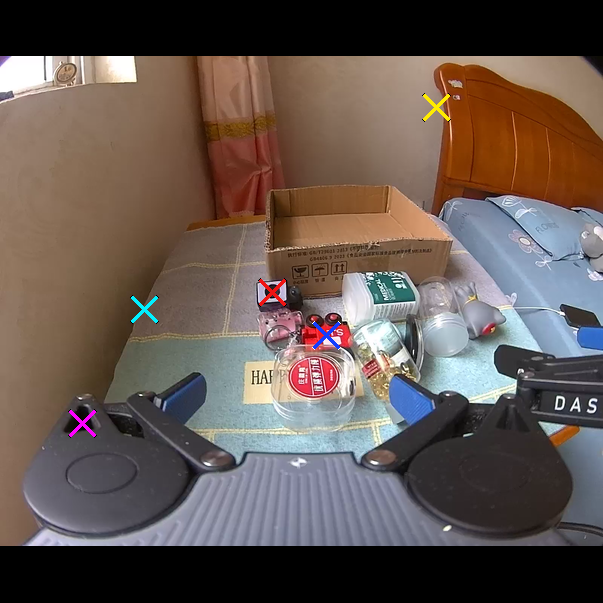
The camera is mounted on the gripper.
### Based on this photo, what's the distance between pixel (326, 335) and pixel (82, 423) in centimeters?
24.2 centimeters.

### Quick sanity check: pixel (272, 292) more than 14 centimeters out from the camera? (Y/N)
Y.

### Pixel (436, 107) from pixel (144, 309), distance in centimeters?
130.3 centimeters.

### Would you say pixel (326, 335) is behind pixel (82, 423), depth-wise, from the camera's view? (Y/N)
Y.

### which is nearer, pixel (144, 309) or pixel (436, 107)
Pixel (144, 309).

